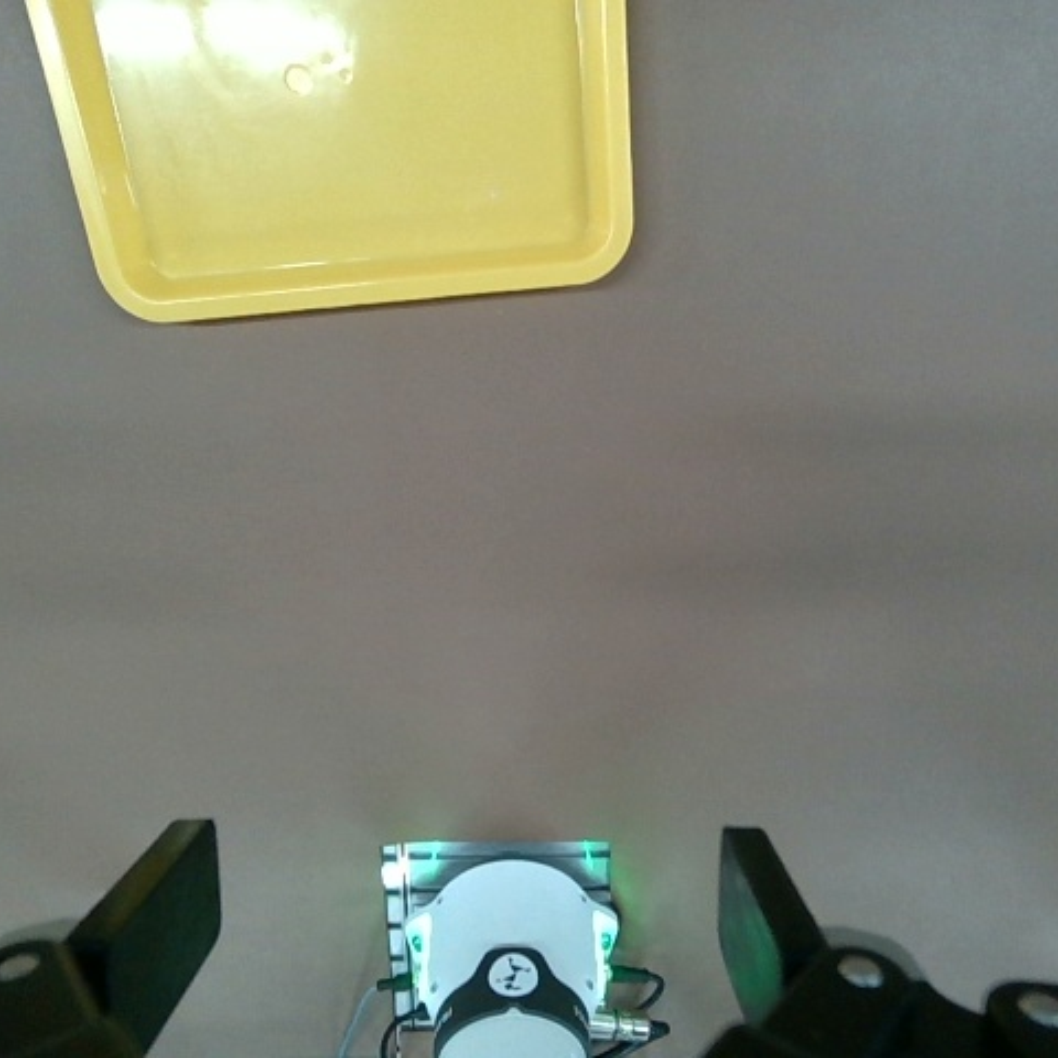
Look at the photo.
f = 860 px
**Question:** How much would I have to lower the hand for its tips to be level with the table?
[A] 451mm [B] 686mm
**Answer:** A

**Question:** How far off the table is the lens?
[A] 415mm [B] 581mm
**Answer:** B

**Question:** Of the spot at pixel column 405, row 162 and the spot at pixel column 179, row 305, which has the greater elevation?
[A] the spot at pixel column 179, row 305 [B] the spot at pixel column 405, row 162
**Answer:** A

